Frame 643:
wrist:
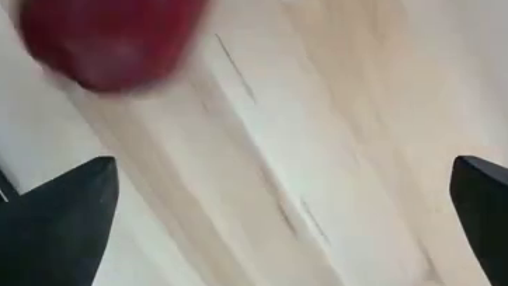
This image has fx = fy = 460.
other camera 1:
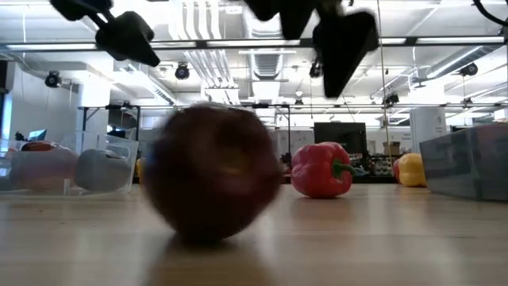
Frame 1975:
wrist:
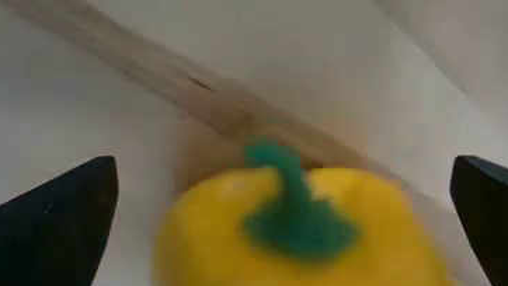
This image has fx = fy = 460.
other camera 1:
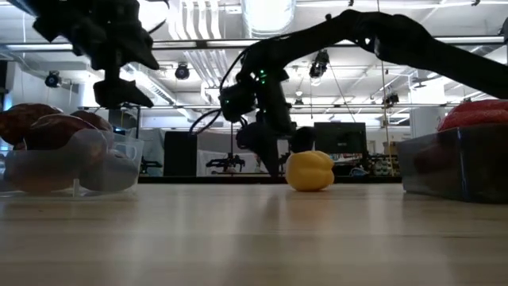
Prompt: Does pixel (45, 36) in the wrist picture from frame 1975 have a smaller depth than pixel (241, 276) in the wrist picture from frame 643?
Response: yes

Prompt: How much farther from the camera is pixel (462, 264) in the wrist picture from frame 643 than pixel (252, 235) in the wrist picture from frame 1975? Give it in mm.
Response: 100 mm

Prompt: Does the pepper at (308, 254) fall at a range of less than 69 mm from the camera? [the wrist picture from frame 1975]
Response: no

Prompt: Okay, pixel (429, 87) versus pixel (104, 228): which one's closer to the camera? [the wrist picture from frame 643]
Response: pixel (104, 228)

